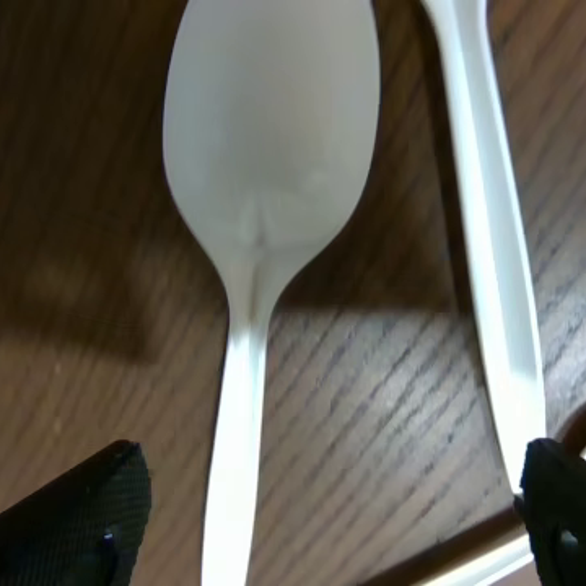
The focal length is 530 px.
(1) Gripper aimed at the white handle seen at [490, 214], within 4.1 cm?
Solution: no
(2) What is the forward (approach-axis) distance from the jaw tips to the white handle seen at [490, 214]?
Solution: Close to 2.4 cm.
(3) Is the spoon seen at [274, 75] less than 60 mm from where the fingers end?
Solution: no
